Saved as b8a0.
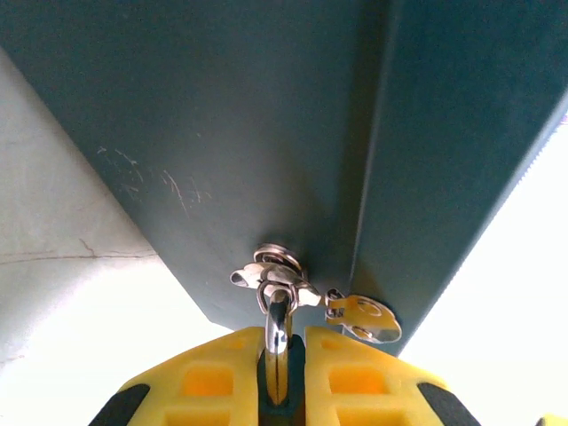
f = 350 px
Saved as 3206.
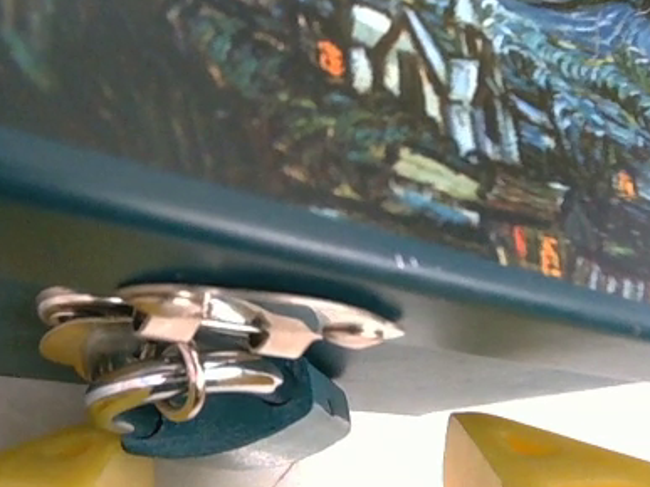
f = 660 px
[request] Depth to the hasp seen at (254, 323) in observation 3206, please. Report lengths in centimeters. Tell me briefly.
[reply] Maybe 5.2 cm.
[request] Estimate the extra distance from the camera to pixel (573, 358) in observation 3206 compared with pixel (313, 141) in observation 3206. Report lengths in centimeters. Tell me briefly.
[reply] Pixel (573, 358) in observation 3206 sits 2.0 cm further back.
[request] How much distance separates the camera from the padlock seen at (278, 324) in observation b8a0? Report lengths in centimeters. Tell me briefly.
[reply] About 7.0 cm.
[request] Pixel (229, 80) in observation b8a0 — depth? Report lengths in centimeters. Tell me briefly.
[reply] 4.6 cm, roughly.
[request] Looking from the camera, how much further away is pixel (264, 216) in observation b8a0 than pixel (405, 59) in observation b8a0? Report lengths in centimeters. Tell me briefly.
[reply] My estimate is 3.3 cm.
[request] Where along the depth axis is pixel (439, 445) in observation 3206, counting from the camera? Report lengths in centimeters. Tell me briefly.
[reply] 14.1 cm from the camera.
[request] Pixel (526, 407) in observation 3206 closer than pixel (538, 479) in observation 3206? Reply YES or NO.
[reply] NO
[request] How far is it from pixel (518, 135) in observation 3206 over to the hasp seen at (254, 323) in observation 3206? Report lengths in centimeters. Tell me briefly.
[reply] About 2.7 cm, straight-line.
